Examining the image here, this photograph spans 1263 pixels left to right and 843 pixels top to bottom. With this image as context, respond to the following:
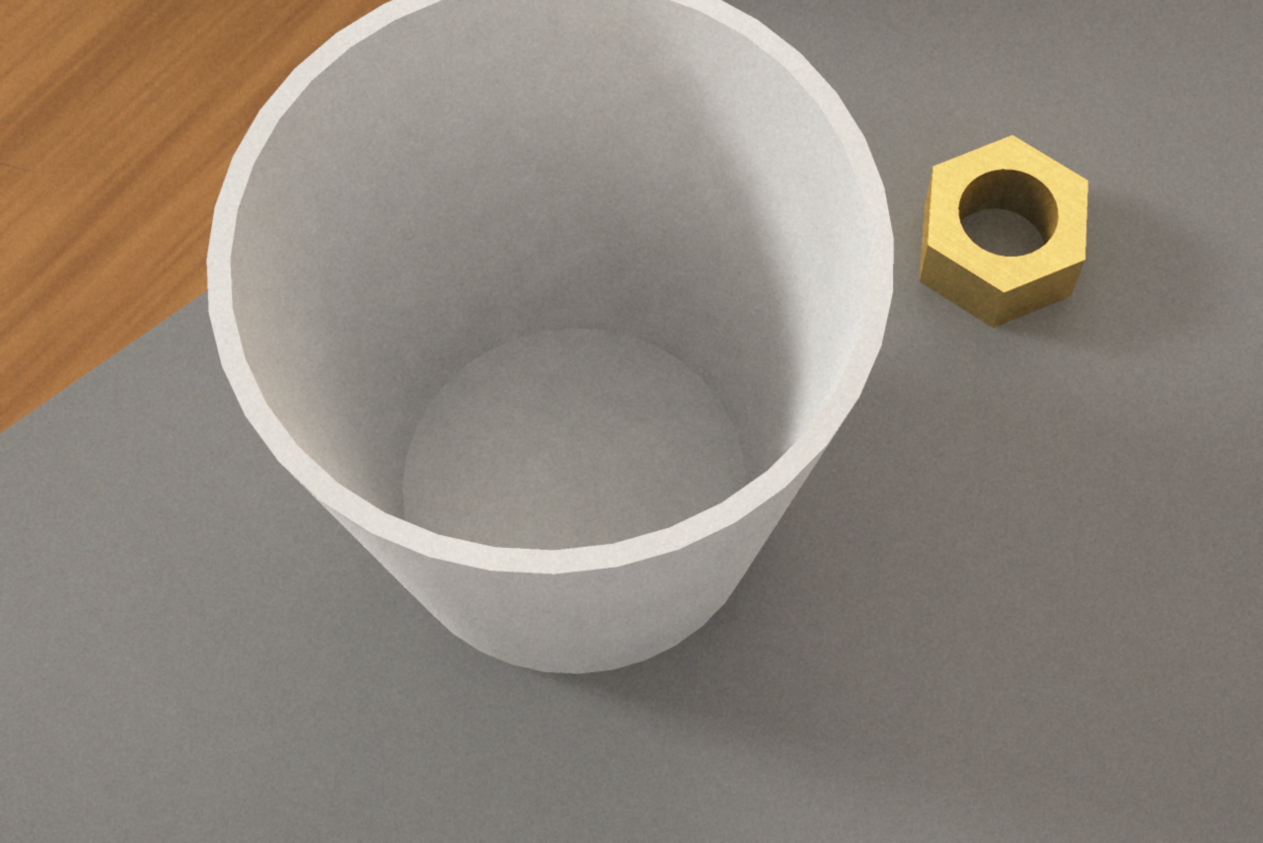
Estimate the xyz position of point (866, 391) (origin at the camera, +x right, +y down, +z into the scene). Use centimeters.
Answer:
(3.9, -0.5, 36.4)

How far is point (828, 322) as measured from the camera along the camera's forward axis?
0.302 metres

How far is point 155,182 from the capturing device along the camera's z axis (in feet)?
1.256

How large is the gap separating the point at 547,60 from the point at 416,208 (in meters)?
0.032

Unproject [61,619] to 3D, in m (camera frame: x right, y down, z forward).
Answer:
(-0.091, 0.032, 0.351)

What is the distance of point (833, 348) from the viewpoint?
11.66 inches

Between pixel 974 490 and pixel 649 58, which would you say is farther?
pixel 974 490

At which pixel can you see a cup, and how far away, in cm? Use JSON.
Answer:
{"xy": [553, 305], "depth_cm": 36.0}

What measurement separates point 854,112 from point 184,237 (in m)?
0.119

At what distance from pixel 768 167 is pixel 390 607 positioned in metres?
0.097

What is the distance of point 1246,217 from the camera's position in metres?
0.376

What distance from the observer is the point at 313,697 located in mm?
345

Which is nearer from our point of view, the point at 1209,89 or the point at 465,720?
the point at 465,720

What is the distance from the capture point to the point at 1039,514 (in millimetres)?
355

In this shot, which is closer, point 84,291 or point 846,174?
point 846,174

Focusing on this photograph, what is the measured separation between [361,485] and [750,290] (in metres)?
0.065

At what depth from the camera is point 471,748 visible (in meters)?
0.341

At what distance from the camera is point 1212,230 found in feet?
1.232
